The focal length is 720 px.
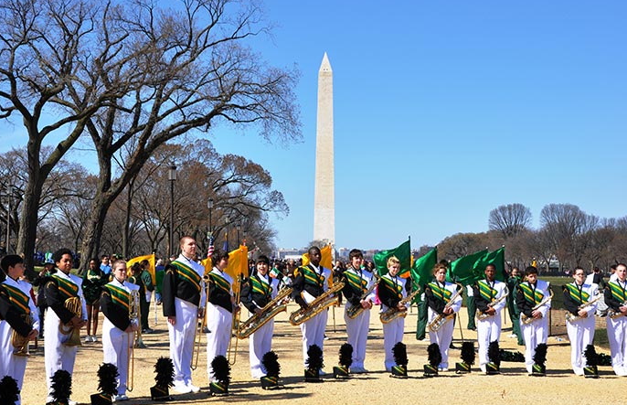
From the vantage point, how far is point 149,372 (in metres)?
13.0

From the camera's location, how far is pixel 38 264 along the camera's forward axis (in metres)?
69.5

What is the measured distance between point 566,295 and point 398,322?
307cm

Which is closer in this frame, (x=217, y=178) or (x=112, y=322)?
(x=112, y=322)

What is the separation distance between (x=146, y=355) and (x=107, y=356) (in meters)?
5.53

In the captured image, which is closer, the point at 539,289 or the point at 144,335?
the point at 539,289

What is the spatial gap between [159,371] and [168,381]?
0.19 meters

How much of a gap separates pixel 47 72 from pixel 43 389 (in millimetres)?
16941

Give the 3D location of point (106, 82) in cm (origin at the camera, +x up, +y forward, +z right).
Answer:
(419, 2535, -724)

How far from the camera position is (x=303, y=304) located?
12289 millimetres

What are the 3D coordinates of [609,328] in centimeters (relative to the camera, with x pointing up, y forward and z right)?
(-230, 1320, 539)

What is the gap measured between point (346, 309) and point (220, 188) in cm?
5337

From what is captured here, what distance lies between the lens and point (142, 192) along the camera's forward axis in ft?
179

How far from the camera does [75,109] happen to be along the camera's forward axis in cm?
2600

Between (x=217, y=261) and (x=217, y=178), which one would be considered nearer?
(x=217, y=261)

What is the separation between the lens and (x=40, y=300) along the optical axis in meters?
10.3

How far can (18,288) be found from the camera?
30.2ft

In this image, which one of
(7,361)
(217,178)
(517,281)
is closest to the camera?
(7,361)

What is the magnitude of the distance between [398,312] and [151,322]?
43.9 feet

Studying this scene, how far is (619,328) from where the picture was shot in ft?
42.8

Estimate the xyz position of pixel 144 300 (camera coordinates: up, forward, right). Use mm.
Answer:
(-2524, 18709, -4352)

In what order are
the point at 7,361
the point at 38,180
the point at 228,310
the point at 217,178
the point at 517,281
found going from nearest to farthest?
the point at 7,361 → the point at 228,310 → the point at 517,281 → the point at 38,180 → the point at 217,178

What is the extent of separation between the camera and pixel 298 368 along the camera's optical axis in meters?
13.6
